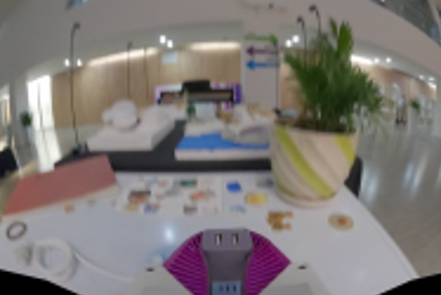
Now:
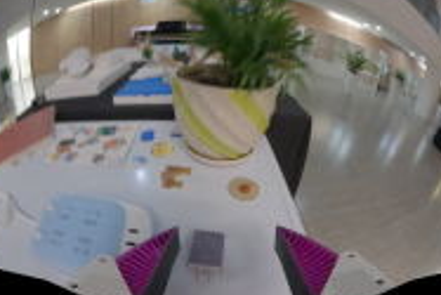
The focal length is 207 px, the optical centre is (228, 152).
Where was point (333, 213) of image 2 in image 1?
hidden
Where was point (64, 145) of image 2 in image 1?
[138, 196]
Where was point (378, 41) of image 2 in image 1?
[389, 73]
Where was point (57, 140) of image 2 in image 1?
[126, 190]
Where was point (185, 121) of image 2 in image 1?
[291, 168]
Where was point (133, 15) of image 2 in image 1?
[156, 74]
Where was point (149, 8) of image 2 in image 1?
[171, 67]
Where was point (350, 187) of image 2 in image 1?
[387, 223]
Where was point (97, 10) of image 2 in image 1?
[120, 67]
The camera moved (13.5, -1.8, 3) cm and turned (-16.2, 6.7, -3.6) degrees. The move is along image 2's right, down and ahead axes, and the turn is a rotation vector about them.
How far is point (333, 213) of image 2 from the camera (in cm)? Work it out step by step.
In image 1: hidden, so can't triangulate
Estimated depth ~ 134.1 cm
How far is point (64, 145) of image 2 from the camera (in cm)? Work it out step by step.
In image 1: (138, 196)
Lens distortion: too large to triangulate
Estimated depth ~ 36.7 cm
